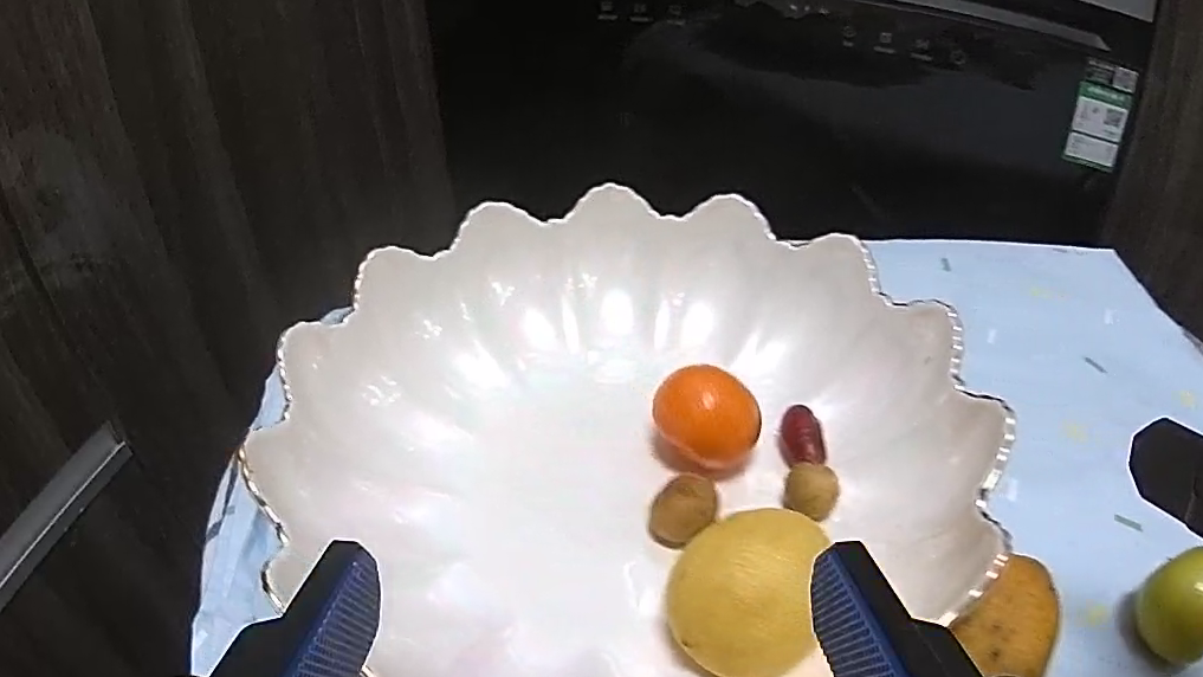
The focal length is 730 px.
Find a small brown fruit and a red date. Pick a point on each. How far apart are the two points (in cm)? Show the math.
Small brown fruit: pixel (685, 505), depth ≈ 26.4 cm
Red date: pixel (803, 446), depth ≈ 29.8 cm
Offset in the image plane ≈ 5.8 cm
Depth offset = 29.8 - 26.4 = 3.4 cm
Distance = √(offset in the image plane² + depth offset²) = √(5.8² + 3.4²) = 6.7 cm
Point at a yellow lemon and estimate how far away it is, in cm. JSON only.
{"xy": [737, 580], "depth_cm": 21.0}
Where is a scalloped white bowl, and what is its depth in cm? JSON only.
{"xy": [469, 425], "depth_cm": 32.6}
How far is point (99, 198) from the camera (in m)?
0.37
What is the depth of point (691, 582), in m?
0.22
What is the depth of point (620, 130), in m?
0.59
